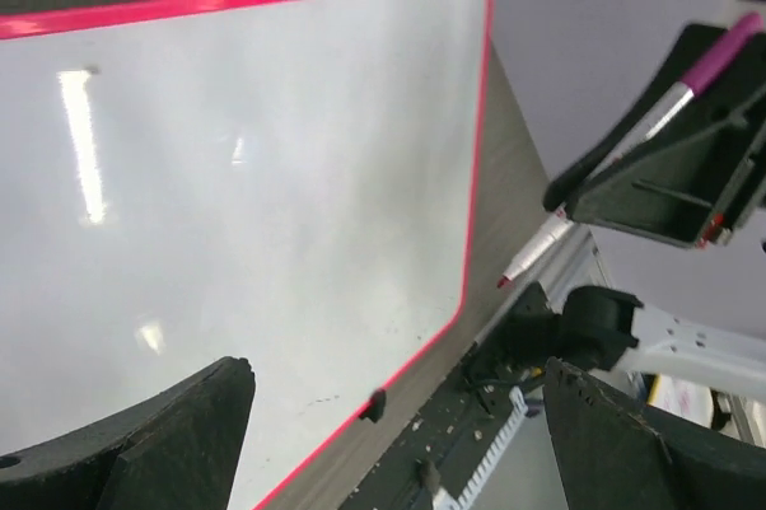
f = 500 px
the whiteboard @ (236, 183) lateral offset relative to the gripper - Left: 2.9 in.
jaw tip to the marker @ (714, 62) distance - 8.5 in.
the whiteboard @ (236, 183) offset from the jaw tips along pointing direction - 4.3 in.
